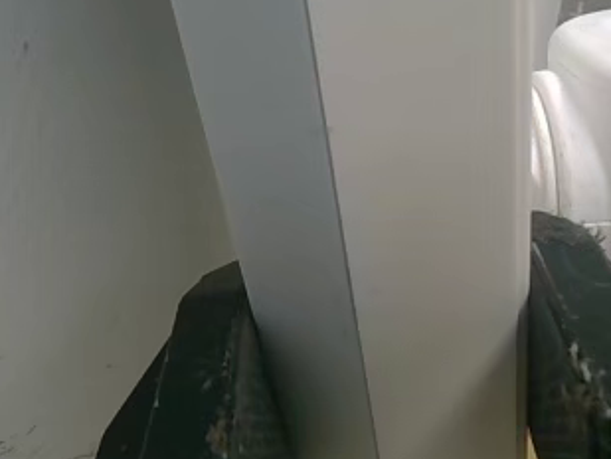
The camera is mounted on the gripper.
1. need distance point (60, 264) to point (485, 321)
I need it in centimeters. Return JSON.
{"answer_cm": 5.9}
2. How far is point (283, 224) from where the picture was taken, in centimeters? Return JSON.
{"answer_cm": 7.0}
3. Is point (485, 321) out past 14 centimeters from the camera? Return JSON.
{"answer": false}
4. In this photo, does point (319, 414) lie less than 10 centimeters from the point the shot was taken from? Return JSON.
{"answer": true}
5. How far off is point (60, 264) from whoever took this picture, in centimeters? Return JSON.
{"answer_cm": 10.5}
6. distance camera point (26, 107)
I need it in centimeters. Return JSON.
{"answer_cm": 9.6}
